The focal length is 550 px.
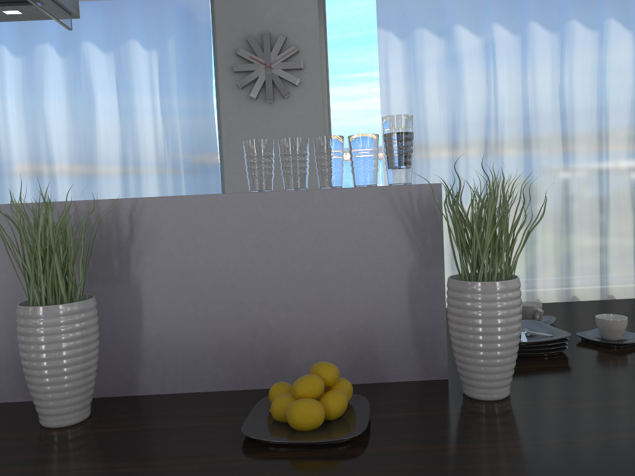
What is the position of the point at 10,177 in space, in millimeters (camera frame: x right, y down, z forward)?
(-2314, -456, 4150)

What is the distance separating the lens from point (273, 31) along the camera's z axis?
4.01m

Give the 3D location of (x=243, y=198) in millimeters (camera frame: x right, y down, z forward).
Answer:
(-165, -89, 1223)

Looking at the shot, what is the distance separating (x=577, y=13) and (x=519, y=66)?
601 millimetres

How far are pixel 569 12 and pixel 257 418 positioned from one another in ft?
13.8

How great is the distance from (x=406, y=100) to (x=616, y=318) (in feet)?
9.40

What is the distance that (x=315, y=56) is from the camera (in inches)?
158

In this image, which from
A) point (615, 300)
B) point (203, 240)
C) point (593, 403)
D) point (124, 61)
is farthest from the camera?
point (124, 61)

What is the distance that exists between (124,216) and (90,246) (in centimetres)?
10

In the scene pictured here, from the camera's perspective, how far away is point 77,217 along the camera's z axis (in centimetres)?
116

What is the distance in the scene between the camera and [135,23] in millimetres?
4087

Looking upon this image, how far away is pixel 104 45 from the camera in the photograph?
403cm

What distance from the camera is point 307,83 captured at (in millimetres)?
4038

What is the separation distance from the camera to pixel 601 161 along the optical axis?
13.7 feet

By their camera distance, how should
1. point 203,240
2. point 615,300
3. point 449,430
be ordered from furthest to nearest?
point 615,300 → point 203,240 → point 449,430

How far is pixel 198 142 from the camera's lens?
410cm

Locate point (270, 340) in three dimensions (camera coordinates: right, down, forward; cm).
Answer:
(-11, 23, 124)

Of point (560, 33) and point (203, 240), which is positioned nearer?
point (203, 240)

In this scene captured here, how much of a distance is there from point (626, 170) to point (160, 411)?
411cm

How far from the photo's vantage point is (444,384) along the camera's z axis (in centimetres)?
122

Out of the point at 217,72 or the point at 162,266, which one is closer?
the point at 162,266

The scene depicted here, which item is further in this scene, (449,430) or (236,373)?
(236,373)

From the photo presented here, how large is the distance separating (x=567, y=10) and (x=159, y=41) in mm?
3055
